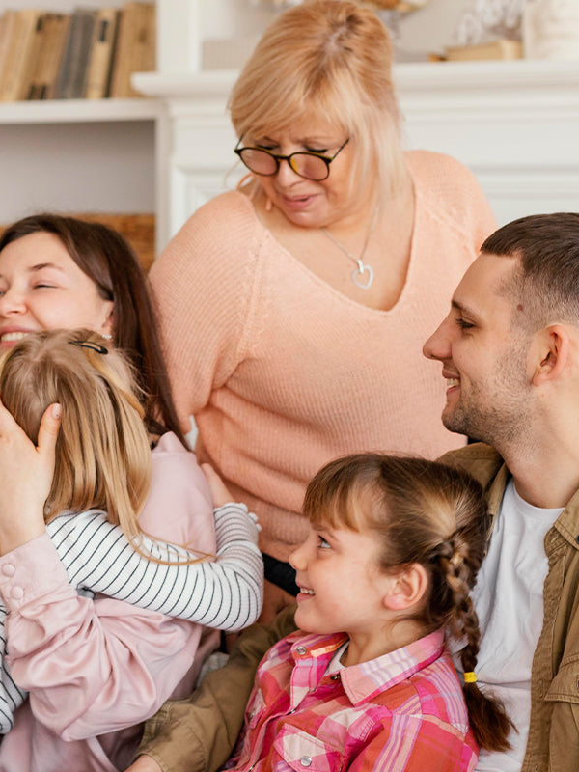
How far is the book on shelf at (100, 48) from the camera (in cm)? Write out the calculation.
Edge pixels: (107, 8), (93, 99)
Actual size ≈ 26.4 cm
Apparent size = √((107 − 93)² + (99 − 8)²) = 92 px
Focal length ≈ 1060 px
Depth = focal length × actual size ÷ apparent size = 1060 × 26.4 ÷ 92 = 304.2 cm
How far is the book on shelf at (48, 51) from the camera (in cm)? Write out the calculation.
Edge pixels: (55, 13), (43, 99)
Actual size ≈ 25.5 cm
Apparent size = √((55 − 43)² + (99 − 13)²) = 87 px
Depth = focal length × actual size ÷ apparent size = 1060 × 25.5 ÷ 87 = 310.7 cm
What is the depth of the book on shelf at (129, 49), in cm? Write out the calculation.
Edge pixels: (141, 2), (130, 97)
Actual size ≈ 27.4 cm
Apparent size = √((141 − 130)² + (97 − 2)²) = 96 px
Depth = focal length × actual size ÷ apparent size = 1060 × 27.4 ÷ 96 = 302.5 cm
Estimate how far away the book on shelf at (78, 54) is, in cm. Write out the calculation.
Edge pixels: (81, 9), (68, 99)
Actual size ≈ 26.3 cm
Apparent size = √((81 − 68)² + (99 − 9)²) = 91 px
Depth = focal length × actual size ÷ apparent size = 1060 × 26.3 ÷ 91 = 306.4 cm
